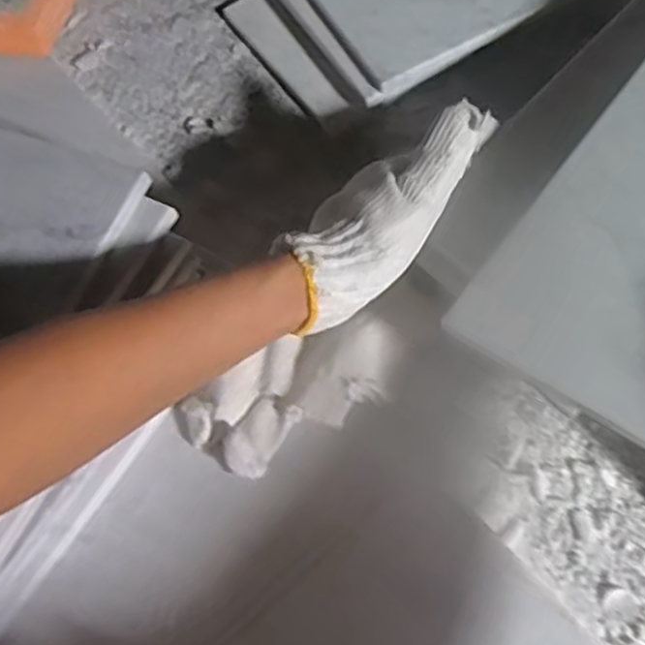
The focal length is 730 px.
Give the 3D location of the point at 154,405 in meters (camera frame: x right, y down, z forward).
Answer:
(-0.074, 0.037, 0.337)

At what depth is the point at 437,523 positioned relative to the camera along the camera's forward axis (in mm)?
393

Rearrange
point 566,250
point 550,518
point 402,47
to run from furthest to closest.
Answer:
point 402,47 → point 550,518 → point 566,250

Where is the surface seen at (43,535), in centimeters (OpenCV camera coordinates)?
(-14.7, 11.3, 40.6)

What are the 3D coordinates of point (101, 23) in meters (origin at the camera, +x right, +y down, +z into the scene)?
(-0.175, -0.241, 0.596)

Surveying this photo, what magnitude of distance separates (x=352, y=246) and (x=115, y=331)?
119 mm

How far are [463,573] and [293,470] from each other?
109mm

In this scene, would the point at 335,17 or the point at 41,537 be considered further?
the point at 335,17

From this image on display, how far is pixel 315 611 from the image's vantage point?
391 millimetres

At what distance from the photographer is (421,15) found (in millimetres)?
501

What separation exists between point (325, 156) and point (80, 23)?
0.807ft

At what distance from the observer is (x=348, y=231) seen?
14.34 inches

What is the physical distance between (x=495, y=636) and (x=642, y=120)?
0.920ft

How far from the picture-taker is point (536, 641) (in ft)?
1.20

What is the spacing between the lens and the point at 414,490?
0.40m

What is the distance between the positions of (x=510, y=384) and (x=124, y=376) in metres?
0.23

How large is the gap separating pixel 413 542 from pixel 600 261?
17.9cm

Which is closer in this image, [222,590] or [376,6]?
[222,590]

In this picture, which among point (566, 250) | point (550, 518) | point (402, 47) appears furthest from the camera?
point (402, 47)

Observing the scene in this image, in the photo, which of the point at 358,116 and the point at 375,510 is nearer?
the point at 375,510

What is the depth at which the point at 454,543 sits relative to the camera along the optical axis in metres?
0.39

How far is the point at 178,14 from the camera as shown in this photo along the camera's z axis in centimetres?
58.8

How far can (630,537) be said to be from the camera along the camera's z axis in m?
0.39
